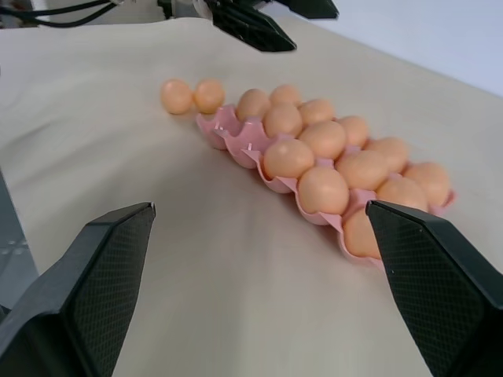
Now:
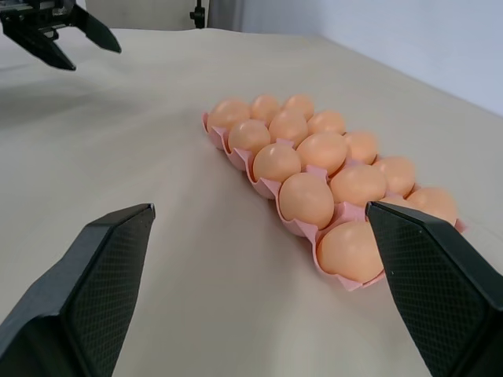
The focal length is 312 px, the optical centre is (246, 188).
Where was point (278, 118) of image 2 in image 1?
[273, 112]
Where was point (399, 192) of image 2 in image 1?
[395, 170]
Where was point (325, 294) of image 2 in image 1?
[357, 275]
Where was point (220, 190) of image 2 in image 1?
[234, 192]
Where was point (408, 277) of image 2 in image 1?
on the gripper
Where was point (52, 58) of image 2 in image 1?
moved
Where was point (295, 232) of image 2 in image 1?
[317, 222]
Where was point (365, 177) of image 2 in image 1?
[369, 162]
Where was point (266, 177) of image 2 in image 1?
[281, 175]
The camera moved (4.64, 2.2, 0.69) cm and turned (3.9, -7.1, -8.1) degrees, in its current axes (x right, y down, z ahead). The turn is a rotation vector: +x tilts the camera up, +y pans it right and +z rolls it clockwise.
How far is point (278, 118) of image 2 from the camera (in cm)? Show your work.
In image 1: (273, 112)
Lens distortion: small
Corrected for the turn = (273, 112) rotated by (-3.9, 7.1, 8.1) degrees = (321, 140)
Shift in x = 321 − 278 = 43 px
Pixels from centre = 321 − 246 = 75 px
Depth = (focal length × move right − pixels from centre × move ahead) ÷ shift = (312 × 4.64 − 75 × 0.69) ÷ 43 = (1447.68 − 51.75) ÷ 43 = 1395.93 ÷ 43 = 32.5 cm
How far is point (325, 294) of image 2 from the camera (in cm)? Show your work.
In image 1: (357, 275)
Lens distortion: small
Corrected for the turn = (357, 275) rotated by (-3.9, 7.1, 8.1) degrees = (390, 323)
Shift in x = 390 − 325 = 65 px
Pixels from centre = 390 − 246 = 144 px
Depth = (focal length × move right − pixels from centre × move ahead) ÷ shift = (312 × 4.64 − 144 × 0.69) ÷ 65 = (1447.68 − 99.36) ÷ 65 = 1348.32 ÷ 65 = 20.7 cm
